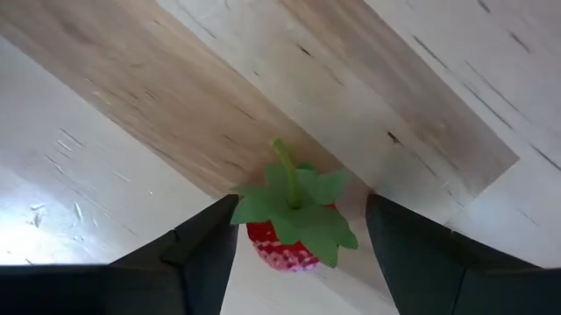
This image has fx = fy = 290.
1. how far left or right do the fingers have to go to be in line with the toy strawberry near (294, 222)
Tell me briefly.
I'd say 0.007 meters left.
